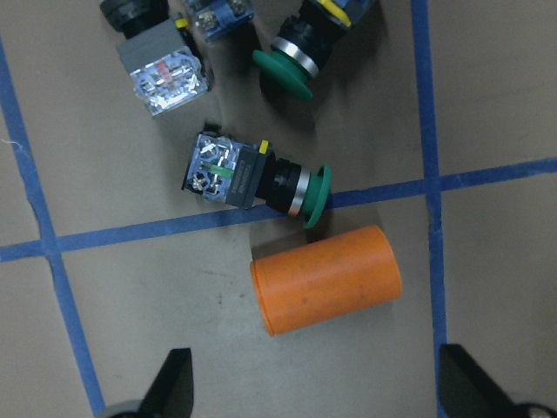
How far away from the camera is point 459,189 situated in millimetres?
234

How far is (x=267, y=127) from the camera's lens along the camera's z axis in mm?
213

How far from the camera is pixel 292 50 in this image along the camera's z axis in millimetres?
196

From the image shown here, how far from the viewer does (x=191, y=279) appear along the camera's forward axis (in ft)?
0.76

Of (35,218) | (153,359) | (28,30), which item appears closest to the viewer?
(28,30)

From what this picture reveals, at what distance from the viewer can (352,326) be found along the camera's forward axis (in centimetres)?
24.8

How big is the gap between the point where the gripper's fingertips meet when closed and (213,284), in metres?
0.09

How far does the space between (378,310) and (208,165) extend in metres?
0.13

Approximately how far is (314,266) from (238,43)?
122mm

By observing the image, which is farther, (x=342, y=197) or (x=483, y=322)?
(x=483, y=322)

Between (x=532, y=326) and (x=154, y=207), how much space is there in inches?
9.79

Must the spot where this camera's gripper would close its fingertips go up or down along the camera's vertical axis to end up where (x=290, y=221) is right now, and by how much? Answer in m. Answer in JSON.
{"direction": "up", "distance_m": 0.051}

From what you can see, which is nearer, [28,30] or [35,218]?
[28,30]

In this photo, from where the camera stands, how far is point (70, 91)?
0.669ft

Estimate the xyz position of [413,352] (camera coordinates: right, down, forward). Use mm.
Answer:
(84, 92, 257)

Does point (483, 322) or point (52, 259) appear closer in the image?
point (52, 259)

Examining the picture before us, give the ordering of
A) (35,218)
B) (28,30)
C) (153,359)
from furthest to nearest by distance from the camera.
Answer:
(153,359)
(35,218)
(28,30)

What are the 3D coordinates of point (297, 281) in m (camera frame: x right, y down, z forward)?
(0.008, 0.038, 0.210)

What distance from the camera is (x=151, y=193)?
218mm

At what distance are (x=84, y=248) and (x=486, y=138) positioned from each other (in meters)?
0.23

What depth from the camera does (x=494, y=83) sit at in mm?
220

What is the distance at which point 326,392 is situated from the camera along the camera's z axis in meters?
0.26

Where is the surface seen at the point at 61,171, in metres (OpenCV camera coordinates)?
(-0.118, -0.020, 0.214)

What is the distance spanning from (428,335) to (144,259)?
18.1 centimetres

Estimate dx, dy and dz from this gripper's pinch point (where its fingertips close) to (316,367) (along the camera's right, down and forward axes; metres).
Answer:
(0.010, 0.041, 0.093)

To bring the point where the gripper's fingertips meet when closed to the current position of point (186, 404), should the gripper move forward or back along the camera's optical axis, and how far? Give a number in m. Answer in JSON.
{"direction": "back", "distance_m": 0.023}

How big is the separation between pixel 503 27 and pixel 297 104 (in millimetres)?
117
